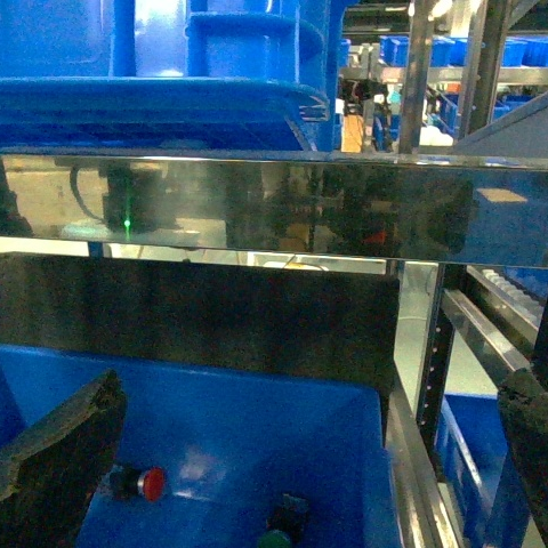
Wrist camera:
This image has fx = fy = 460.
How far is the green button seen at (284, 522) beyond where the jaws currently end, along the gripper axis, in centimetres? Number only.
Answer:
21.3
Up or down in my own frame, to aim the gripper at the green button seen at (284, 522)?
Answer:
down
